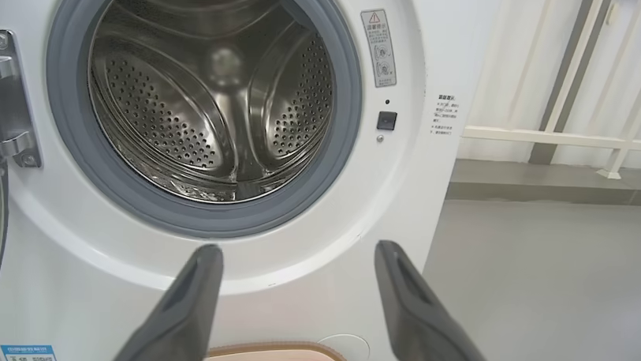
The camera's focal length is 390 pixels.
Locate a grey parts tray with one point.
There isn't a grey parts tray in this view.

